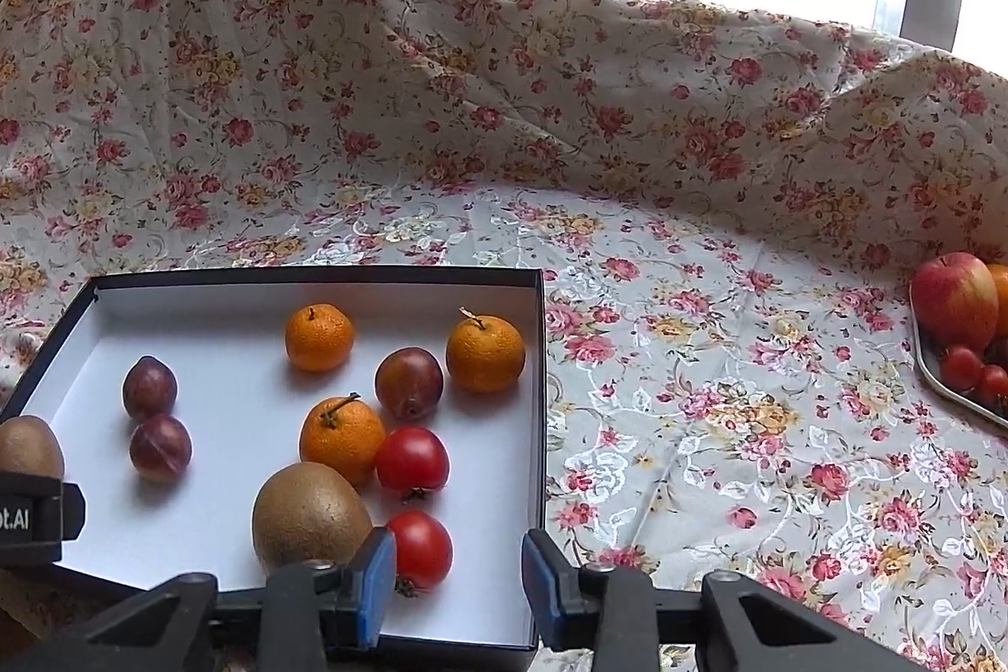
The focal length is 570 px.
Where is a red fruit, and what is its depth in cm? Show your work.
Location: (422, 543)
Opposite edges: (415, 510), (428, 590)
Apparent span = sqrt((428 - 415)**2 + (590 - 510)**2) = 81 px
Real span ~ 3.5 cm
Distance = focal length * real span / apparent span = 570 * 3.5 / 81 = 24.6 cm
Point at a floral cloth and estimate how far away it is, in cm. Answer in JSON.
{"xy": [177, 82], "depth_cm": 41.0}
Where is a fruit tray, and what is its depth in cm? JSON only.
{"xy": [215, 326], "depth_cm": 36.2}
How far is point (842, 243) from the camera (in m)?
0.395
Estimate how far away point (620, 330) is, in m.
0.349
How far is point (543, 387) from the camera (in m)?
0.264
